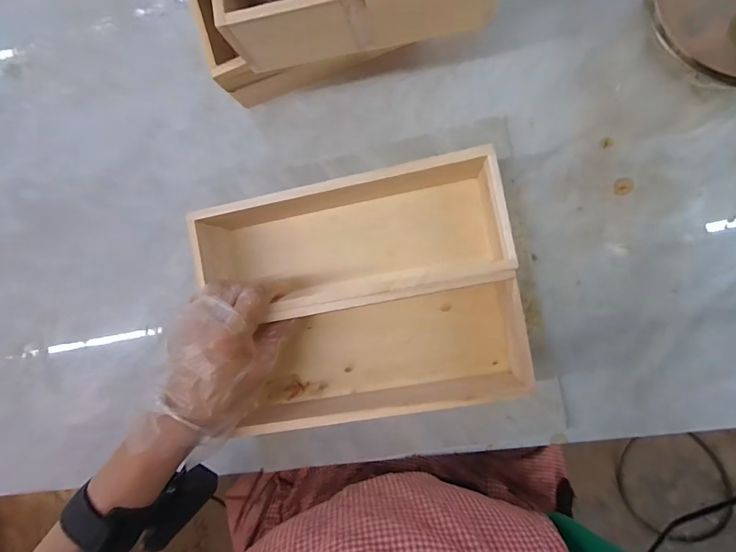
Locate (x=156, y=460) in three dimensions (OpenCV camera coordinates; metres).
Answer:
(-0.151, 0.133, 0.276)

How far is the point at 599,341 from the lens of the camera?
35.1 cm

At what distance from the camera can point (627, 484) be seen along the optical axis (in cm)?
101.0

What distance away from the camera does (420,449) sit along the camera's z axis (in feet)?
1.22

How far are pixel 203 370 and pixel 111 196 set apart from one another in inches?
10.65

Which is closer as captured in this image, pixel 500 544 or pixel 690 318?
pixel 500 544

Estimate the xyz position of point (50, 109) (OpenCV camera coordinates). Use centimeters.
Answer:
(-36.6, -19.2, 45.9)

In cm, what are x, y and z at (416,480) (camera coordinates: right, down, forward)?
(4.0, 16.8, 31.1)

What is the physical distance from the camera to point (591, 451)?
3.403 ft

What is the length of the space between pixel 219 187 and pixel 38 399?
0.32m

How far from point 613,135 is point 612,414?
25.8 centimetres

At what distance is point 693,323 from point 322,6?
405 millimetres

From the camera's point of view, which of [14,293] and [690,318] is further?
[14,293]

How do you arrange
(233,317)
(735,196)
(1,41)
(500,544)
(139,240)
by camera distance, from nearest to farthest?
(500,544), (233,317), (735,196), (139,240), (1,41)

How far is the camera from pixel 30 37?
484mm

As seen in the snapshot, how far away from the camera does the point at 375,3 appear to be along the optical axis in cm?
27.7

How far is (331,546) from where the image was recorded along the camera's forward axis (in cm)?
24.0

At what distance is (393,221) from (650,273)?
24.1 cm

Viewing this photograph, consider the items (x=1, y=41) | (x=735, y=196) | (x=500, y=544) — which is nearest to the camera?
(x=500, y=544)

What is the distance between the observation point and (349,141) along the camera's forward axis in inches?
15.53

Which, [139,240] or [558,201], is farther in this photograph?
[139,240]

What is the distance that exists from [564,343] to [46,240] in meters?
0.57

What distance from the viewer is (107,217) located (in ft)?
1.44
